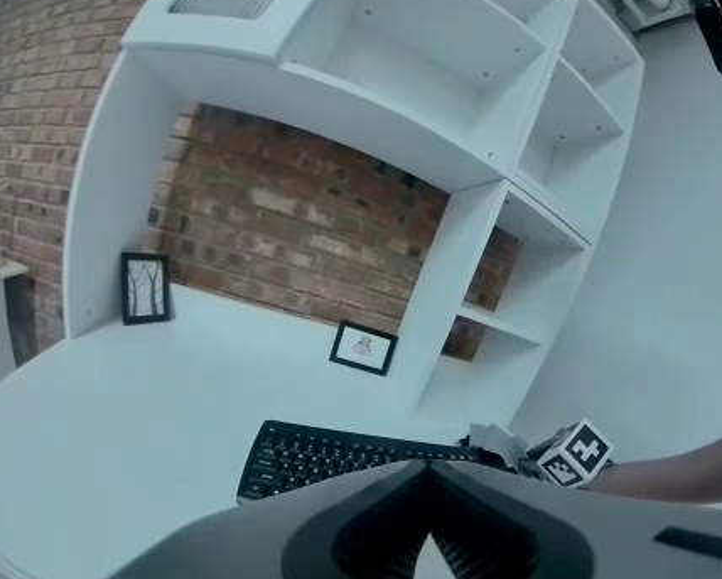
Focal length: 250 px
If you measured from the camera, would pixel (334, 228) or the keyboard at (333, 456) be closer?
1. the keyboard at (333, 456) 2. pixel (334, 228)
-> 1
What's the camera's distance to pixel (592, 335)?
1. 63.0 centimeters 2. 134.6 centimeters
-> 1
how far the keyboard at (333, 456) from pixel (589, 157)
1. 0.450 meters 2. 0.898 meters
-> 2
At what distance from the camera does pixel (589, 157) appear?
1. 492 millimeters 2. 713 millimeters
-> 1
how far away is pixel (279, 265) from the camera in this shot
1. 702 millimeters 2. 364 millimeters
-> 1
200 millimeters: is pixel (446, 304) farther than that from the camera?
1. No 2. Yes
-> 2
